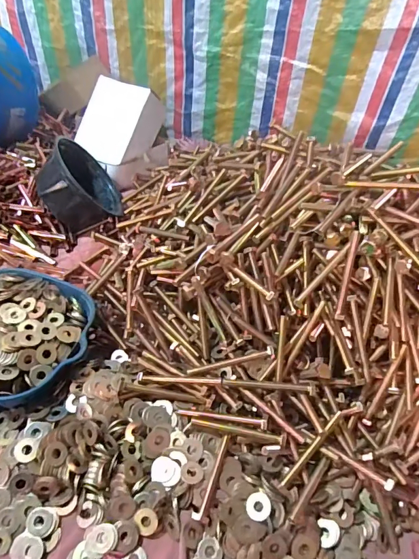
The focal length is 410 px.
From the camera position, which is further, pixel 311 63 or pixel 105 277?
pixel 311 63

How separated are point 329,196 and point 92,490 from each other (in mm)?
443

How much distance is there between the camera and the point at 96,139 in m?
0.835

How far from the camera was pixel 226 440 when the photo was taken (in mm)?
447

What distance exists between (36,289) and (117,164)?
1.166ft

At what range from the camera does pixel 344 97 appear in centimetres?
90.2

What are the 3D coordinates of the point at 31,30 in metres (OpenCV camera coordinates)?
(-0.451, -0.633, 1.029)

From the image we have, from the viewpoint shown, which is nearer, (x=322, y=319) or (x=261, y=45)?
(x=322, y=319)

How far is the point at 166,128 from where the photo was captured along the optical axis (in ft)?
3.636

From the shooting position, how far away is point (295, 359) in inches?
19.58

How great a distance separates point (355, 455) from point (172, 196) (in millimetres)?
463

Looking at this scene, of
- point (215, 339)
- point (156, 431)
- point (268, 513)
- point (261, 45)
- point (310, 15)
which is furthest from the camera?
point (261, 45)

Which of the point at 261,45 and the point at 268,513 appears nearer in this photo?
the point at 268,513

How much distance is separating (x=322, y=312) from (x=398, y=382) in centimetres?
12.2

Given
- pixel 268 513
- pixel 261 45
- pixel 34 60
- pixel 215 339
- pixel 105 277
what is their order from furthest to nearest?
1. pixel 34 60
2. pixel 261 45
3. pixel 105 277
4. pixel 215 339
5. pixel 268 513

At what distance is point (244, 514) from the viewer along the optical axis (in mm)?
413

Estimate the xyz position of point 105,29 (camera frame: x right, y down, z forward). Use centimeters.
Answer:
(-24.2, -58.2, 94.5)

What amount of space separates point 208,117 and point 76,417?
2.709 feet

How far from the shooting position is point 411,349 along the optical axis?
475 millimetres

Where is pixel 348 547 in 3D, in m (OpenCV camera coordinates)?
(0.142, 0.274, 0.413)

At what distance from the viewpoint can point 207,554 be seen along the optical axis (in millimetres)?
400

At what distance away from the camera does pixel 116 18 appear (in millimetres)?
922

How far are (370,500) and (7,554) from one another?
37.9 cm
